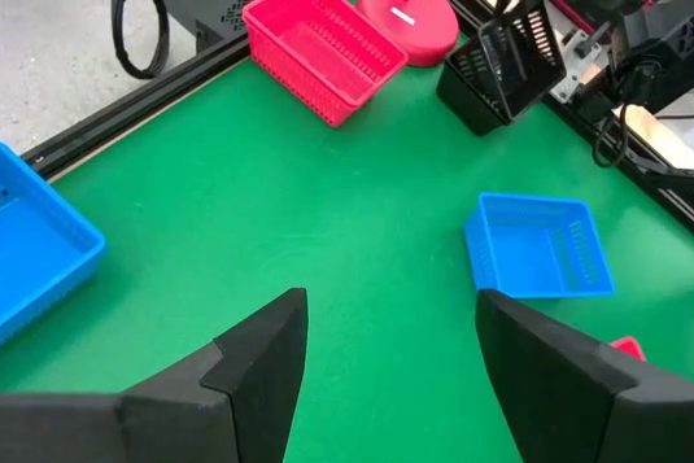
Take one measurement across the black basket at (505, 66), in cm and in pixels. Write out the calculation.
Physical size ≈ 15.1 cm
Edges: (453, 110), (552, 28)
Size in pixels = √((552 − 453)² + (110 − 28)²) = 129 px
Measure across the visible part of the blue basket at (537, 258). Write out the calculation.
Physical size ≈ 15.3 cm
Edges: (467, 245), (599, 245)
Size in pixels = 599 − 467 = 132 px
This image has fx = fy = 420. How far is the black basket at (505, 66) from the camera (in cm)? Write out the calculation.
Depth = focal length × physical size ÷ size in pixels = 420 × 15.1 ÷ 129 = 49.2 cm
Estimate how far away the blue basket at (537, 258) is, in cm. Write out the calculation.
Depth = focal length × physical size ÷ size in pixels = 420 × 15.3 ÷ 132 = 48.7 cm
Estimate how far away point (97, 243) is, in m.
0.300
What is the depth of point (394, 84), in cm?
53.6
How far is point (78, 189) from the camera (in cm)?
36.4
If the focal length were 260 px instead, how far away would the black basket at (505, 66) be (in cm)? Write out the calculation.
Depth = focal length × physical size ÷ size in pixels = 260 × 15.1 ÷ 129 = 30.4 cm
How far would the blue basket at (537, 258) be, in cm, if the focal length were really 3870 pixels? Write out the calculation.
Depth = focal length × physical size ÷ size in pixels = 3870 × 15.3 ÷ 132 = 448.6 cm
